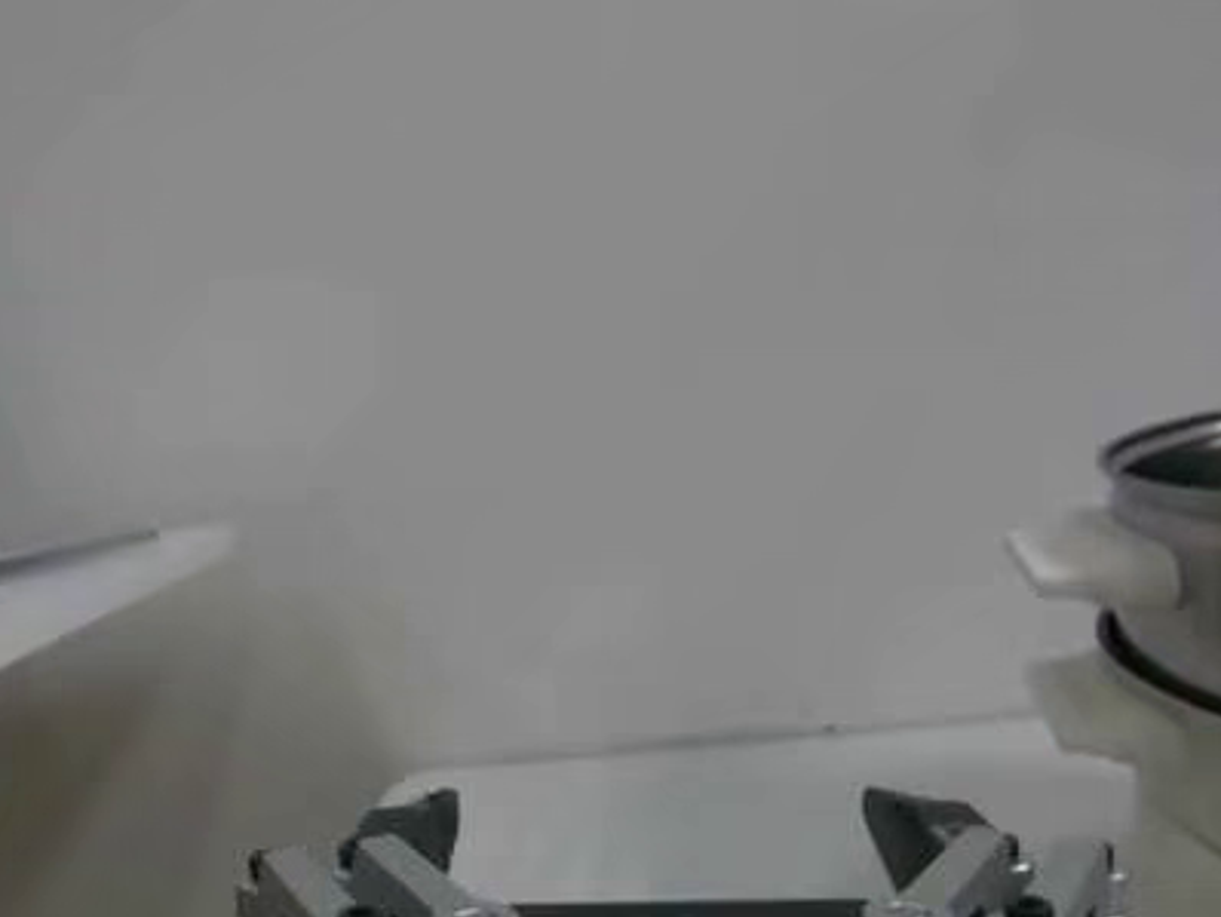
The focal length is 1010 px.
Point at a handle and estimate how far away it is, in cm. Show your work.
Pixel: (1096, 562)
Edges: (1013, 558), (1173, 558)
Size in pixels = 1173 − 1013 = 160 px
Real size ≈ 5.4 cm
Distance from the camera = focal length × real size ÷ size in pixels = 1010 × 5.4 ÷ 160 = 34.1 cm
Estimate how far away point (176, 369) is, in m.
0.726
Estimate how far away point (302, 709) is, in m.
0.774
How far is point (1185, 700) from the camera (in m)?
0.341
